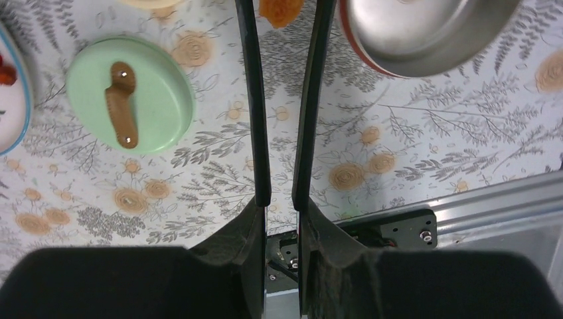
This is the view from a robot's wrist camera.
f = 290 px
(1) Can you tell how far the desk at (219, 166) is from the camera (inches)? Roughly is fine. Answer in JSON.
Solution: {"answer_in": 13}
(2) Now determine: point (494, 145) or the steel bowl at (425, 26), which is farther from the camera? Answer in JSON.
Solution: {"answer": "point (494, 145)"}
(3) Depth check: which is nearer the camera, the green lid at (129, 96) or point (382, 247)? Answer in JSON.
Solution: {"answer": "green lid at (129, 96)"}
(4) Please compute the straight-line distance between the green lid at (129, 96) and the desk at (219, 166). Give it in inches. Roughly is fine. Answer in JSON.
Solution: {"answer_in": 4}
